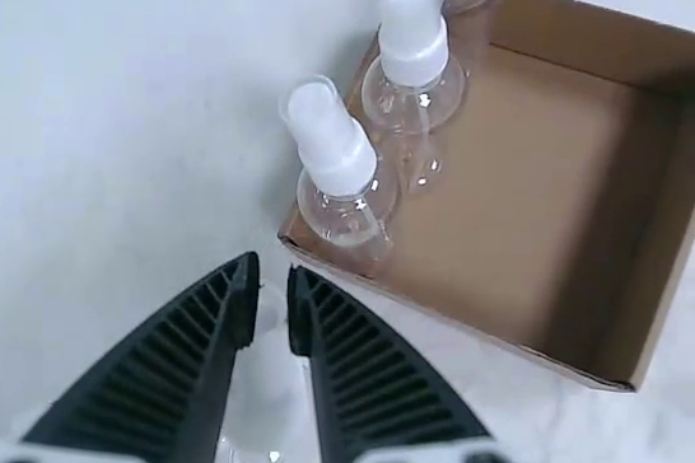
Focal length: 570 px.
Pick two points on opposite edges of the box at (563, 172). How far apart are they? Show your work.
Physical size ≈ 16.6 cm
Edges: (490, 337), (632, 18)
Size in the image = √((632 - 490)² + (337 - 18)²) = 349 px
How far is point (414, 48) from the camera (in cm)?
22.9
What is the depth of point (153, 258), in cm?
33.1
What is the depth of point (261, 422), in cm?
29.0
